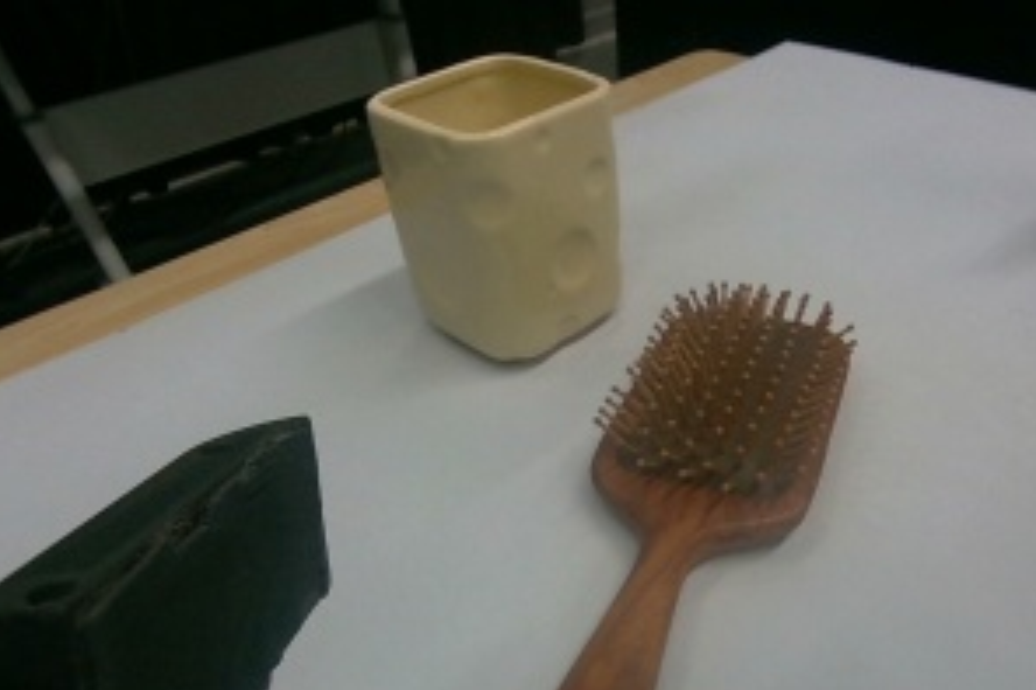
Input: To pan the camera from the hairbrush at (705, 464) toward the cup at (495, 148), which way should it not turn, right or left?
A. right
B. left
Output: A
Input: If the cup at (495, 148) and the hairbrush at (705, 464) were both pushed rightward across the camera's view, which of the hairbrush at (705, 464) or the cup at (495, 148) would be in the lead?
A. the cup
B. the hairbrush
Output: B
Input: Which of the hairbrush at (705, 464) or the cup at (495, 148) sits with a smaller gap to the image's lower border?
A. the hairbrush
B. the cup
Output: A
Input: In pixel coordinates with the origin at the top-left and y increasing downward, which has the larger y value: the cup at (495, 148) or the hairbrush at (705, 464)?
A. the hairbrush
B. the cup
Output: A
